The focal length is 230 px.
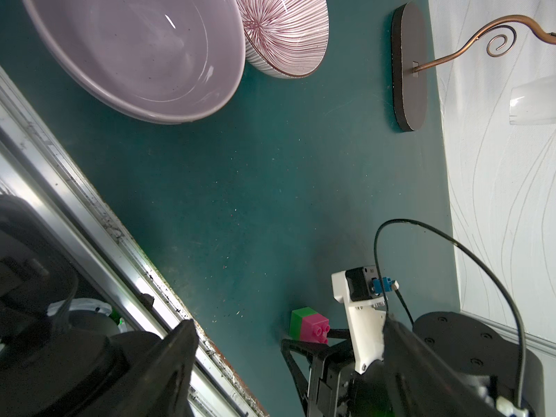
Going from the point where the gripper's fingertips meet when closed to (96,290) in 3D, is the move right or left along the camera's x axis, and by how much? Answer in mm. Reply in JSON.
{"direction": "left", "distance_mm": 135}

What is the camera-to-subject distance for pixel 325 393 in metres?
0.22

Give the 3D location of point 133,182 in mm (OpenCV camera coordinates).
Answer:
(-114, -19, 192)

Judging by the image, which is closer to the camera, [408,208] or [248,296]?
[248,296]

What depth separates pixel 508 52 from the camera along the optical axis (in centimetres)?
47.8

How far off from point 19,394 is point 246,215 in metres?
0.18

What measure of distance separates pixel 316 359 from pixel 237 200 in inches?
6.72

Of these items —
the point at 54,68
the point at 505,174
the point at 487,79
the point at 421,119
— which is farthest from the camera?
the point at 505,174

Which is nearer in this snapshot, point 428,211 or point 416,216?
point 416,216

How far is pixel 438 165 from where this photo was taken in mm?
614

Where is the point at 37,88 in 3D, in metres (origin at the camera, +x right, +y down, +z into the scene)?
(-0.154, -0.072, 0.157)

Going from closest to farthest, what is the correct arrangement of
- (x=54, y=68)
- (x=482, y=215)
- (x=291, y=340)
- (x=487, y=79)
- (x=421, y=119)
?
1. (x=54, y=68)
2. (x=291, y=340)
3. (x=421, y=119)
4. (x=487, y=79)
5. (x=482, y=215)

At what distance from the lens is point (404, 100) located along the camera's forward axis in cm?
42.9

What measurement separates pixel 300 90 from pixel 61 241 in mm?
269

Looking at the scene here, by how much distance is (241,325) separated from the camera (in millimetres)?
261

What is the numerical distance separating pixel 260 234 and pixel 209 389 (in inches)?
6.04

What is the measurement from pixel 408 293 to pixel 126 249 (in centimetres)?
58.0

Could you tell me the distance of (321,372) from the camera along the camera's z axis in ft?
0.75

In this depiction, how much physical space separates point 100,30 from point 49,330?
7.61 inches

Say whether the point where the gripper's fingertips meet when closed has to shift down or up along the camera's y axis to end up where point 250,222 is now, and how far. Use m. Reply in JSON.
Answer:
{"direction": "up", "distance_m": 0.033}

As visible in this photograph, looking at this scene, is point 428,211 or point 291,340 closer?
point 291,340

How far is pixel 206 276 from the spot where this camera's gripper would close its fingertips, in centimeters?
15.7

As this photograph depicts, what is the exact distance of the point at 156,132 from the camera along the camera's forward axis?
19.8 cm

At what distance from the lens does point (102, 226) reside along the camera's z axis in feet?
0.61

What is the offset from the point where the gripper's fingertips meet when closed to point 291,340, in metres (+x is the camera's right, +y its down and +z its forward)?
(0.011, 0.101, 0.188)

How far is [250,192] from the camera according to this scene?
25.7 cm

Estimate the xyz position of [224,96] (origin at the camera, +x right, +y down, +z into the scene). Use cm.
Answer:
(-3.8, -7.6, 16.8)
